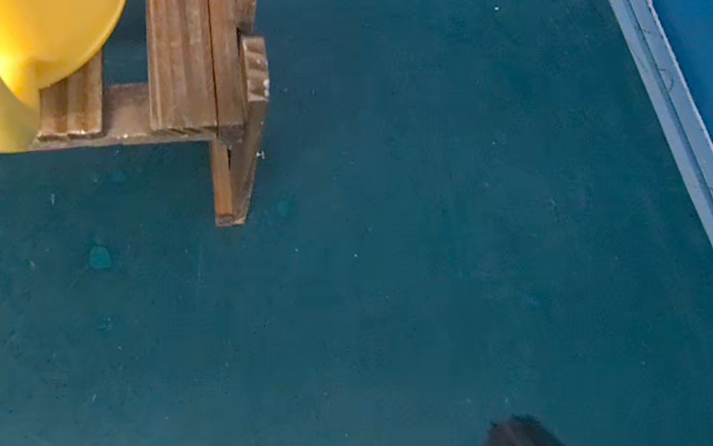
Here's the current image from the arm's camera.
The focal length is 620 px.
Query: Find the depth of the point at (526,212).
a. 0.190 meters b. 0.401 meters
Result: b. 0.401 meters
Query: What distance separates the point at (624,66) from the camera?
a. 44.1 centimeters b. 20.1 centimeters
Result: a. 44.1 centimeters
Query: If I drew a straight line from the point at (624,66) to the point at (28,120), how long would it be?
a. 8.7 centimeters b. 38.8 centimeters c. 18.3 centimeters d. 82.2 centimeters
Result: b. 38.8 centimeters
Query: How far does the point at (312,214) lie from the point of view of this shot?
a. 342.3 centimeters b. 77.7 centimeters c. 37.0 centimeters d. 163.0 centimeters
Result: c. 37.0 centimeters
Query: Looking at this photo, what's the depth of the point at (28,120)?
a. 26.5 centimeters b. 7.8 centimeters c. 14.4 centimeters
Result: c. 14.4 centimeters
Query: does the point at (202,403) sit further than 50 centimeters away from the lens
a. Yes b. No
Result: b. No
